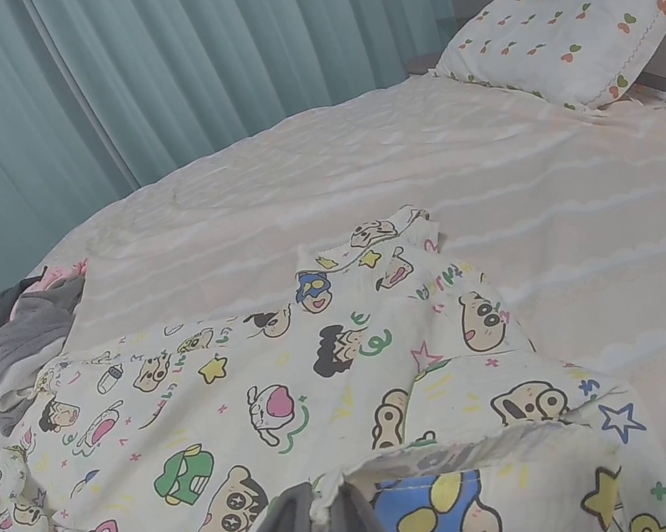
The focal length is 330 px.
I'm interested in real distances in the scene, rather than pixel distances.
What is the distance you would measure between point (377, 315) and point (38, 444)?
38.5 centimetres

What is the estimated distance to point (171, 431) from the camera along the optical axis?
21.8 cm

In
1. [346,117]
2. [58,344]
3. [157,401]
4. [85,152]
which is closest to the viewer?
[157,401]

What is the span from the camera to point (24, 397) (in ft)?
1.077

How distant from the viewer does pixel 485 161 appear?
0.416 metres

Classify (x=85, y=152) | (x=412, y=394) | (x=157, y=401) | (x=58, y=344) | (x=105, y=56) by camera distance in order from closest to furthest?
(x=412, y=394)
(x=157, y=401)
(x=58, y=344)
(x=105, y=56)
(x=85, y=152)

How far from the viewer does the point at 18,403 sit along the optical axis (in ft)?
1.056

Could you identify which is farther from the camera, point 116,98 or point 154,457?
point 116,98

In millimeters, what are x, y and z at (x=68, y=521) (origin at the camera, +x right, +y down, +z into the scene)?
(-209, 195, 167)

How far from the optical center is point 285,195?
52.7 centimetres

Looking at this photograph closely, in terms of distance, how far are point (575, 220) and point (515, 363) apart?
18.1cm

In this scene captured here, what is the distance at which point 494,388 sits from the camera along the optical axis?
0.163 m

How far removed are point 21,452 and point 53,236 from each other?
5.810ft

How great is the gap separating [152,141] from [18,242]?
1087 mm

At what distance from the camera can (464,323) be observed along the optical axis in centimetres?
22.2

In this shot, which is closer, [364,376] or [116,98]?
[364,376]

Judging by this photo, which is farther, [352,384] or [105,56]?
[105,56]

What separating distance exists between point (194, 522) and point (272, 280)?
24.0 centimetres

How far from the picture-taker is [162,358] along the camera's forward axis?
292 mm

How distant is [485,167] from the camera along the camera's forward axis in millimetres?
403

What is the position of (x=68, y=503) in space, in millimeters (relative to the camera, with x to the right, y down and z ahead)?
(-215, 186, 178)

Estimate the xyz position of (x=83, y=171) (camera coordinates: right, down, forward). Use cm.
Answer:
(-118.1, -49.3, 134.8)

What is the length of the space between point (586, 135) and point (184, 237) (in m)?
0.636
